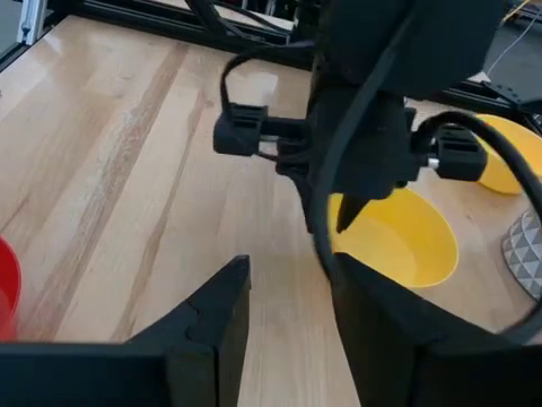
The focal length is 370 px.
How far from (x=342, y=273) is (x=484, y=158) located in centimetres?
18.8

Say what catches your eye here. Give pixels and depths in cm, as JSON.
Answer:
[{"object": "yellow mini bowl", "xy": [399, 251], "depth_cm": 34.7}]

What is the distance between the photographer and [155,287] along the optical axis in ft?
0.890

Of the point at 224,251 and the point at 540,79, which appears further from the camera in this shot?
the point at 540,79

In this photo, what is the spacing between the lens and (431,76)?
144mm

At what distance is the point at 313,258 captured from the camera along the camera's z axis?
32.8cm

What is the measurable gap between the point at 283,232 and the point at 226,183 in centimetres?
7.7

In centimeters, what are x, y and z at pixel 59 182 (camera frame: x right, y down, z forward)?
(-18.9, -1.9, 31.4)

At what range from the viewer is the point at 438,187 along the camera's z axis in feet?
1.460

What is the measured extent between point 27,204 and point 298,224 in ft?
0.775

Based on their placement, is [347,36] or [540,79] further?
[540,79]

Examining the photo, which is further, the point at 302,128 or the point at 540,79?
the point at 540,79

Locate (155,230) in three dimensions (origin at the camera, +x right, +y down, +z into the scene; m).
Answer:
(-0.099, 0.023, 0.306)

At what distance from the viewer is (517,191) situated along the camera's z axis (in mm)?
464

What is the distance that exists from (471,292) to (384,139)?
235 millimetres

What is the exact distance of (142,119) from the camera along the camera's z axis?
0.399m

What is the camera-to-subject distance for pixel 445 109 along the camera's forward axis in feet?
1.947

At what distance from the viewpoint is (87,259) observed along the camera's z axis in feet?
0.895
